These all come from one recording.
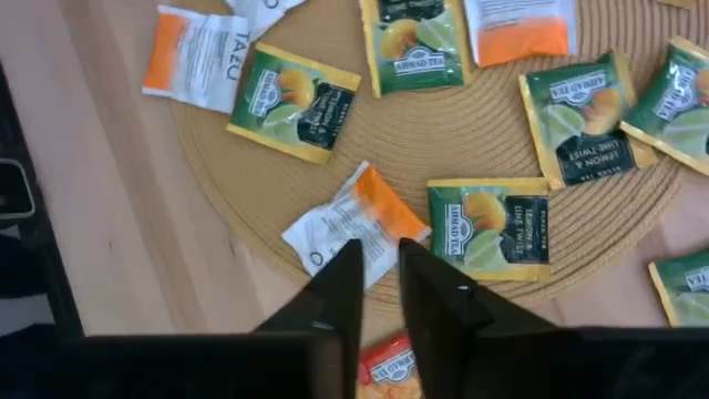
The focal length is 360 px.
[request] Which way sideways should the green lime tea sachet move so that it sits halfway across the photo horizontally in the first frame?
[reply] left
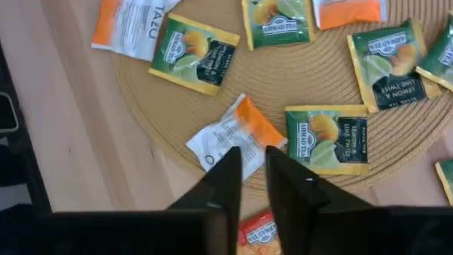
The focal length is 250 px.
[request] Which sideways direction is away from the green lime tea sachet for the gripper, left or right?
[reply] left
